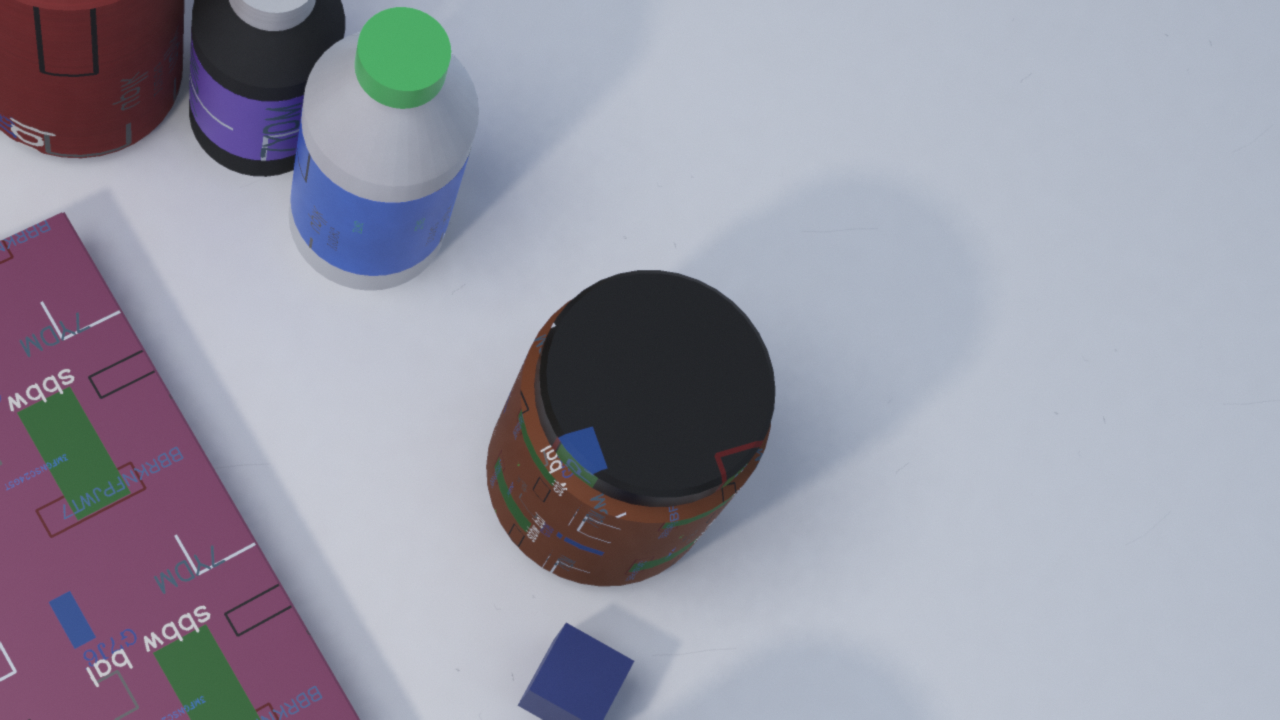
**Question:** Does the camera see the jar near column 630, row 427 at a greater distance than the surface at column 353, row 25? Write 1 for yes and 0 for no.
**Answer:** 0

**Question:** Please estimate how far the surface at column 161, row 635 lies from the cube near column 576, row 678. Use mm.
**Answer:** 141 mm.

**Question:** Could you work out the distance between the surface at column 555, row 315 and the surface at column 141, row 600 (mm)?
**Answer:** 168 mm.

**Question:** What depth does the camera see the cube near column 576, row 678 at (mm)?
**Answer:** 790 mm.

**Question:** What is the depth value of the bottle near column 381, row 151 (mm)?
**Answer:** 754 mm.

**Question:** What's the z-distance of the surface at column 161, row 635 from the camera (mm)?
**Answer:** 764 mm.

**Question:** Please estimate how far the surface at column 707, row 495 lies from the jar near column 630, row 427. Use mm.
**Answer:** 35 mm.

